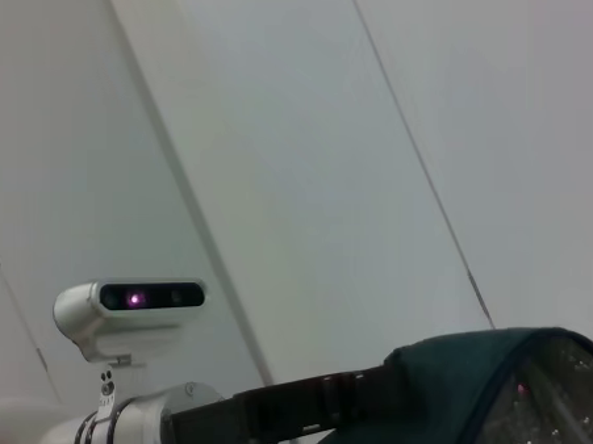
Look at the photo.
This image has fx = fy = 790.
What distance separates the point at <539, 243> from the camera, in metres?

0.621 m

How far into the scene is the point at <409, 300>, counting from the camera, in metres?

0.836 m

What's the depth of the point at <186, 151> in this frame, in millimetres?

1320 mm

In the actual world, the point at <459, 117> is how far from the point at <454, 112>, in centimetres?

0.8 cm

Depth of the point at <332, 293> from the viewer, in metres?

1.005 m

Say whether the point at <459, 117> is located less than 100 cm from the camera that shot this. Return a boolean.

true

